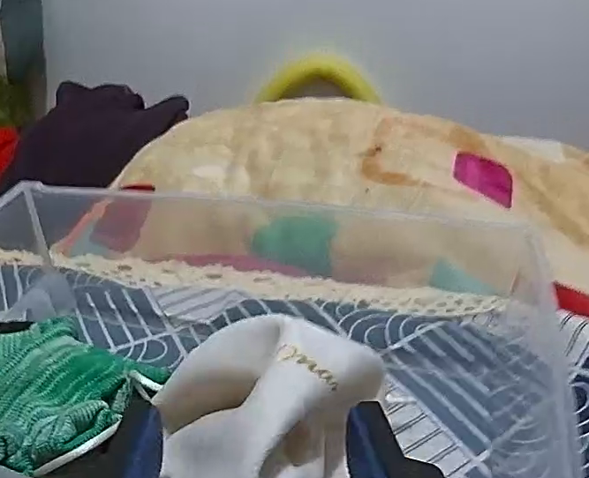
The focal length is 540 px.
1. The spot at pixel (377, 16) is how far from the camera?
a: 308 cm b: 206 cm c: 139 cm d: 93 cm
c
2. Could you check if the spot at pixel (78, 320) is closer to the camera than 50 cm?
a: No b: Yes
b
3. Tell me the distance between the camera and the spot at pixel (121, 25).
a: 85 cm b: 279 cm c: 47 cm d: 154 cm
d
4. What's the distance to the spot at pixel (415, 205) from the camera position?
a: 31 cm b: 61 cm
b
